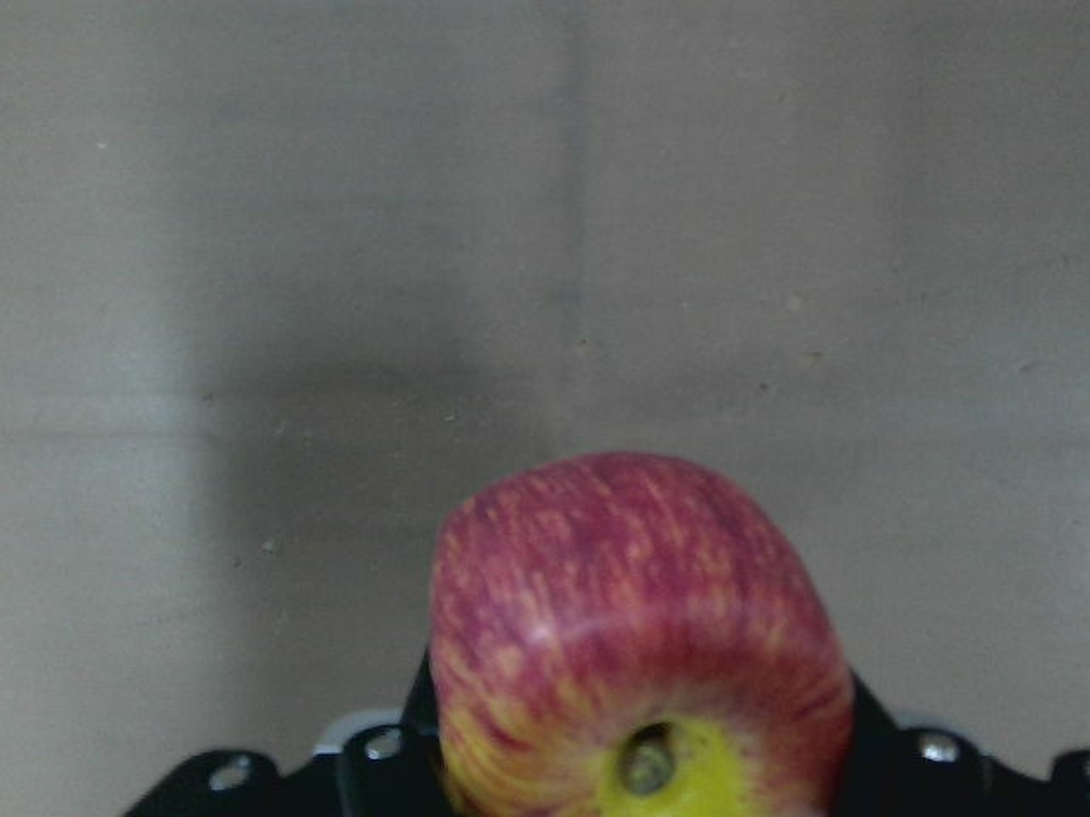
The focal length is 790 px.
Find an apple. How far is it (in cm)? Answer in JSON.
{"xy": [637, 659], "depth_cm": 11.0}
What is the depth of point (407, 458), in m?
0.182
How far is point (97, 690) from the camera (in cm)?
19.5
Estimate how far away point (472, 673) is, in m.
0.114
